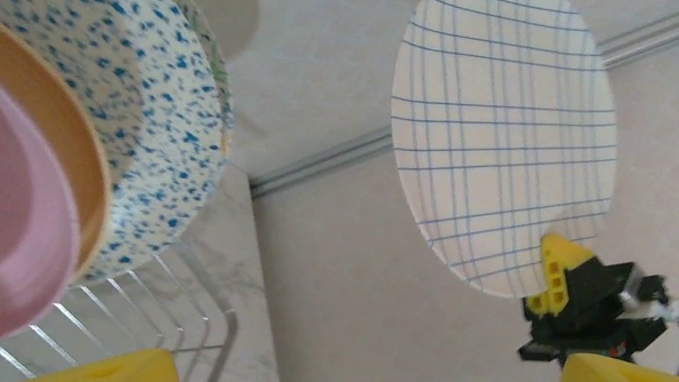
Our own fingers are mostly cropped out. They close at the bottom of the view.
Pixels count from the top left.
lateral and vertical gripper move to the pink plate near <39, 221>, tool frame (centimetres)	19 to the left / 4 down
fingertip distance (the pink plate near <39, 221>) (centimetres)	24
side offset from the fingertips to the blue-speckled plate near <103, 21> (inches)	7 to the left
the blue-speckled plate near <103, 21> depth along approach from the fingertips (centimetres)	25
